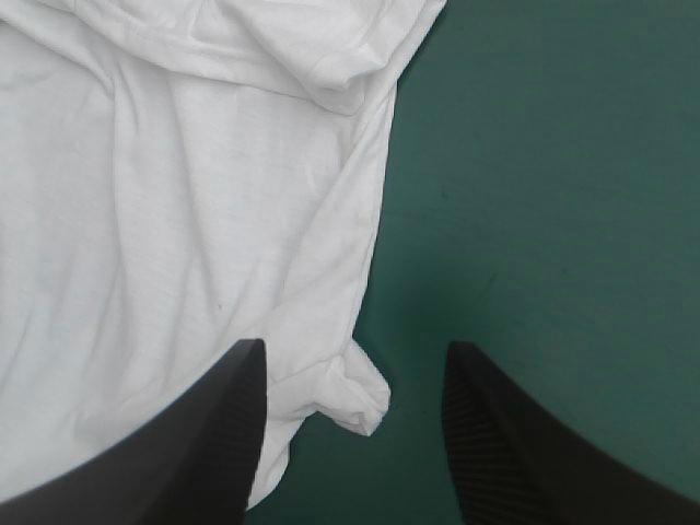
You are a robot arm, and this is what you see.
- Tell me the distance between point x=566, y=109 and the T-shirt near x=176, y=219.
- 227 millimeters
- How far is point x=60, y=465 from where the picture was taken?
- 316 millimeters
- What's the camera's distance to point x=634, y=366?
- 279 millimeters
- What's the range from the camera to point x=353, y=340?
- 302 millimeters
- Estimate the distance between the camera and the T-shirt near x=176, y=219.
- 319 millimeters
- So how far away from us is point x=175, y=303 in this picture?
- 315 millimeters
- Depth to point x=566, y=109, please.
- 293 millimeters
